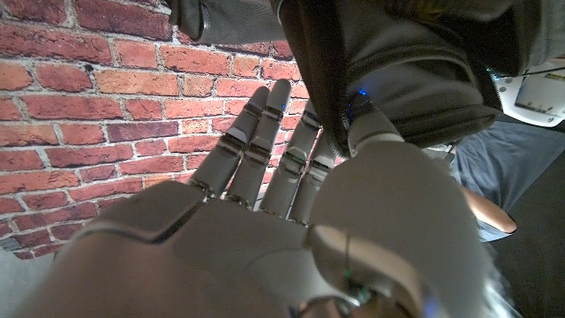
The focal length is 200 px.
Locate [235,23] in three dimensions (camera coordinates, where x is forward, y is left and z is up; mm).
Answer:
(290, 75, 195)

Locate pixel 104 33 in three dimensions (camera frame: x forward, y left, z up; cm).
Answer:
(46.5, 43.0, 29.1)

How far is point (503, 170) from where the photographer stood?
102.3 centimetres

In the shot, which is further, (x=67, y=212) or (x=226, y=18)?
(x=67, y=212)

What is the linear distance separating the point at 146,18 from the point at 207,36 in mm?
349

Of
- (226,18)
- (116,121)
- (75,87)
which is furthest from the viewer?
(116,121)

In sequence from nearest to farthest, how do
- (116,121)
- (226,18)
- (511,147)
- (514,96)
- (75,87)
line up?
(226,18)
(514,96)
(75,87)
(116,121)
(511,147)

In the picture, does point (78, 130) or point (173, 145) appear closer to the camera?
point (78, 130)

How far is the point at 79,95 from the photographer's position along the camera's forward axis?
0.505 metres

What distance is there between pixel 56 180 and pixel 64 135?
5.84 inches

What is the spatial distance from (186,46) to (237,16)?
0.364m

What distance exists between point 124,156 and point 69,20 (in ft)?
1.116

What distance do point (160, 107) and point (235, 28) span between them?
1.434ft

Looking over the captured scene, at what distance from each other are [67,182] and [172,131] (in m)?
0.330

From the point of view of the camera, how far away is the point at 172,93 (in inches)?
23.59

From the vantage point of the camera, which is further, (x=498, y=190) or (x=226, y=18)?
(x=498, y=190)

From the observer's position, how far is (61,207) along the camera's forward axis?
62.9cm

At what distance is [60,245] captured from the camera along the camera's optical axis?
694 mm

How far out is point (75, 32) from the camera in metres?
0.445

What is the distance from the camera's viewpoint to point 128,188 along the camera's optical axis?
2.305 feet

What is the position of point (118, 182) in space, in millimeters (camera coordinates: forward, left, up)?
(673, 574, -52)

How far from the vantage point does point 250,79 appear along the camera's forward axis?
692mm

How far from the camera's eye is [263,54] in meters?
0.670
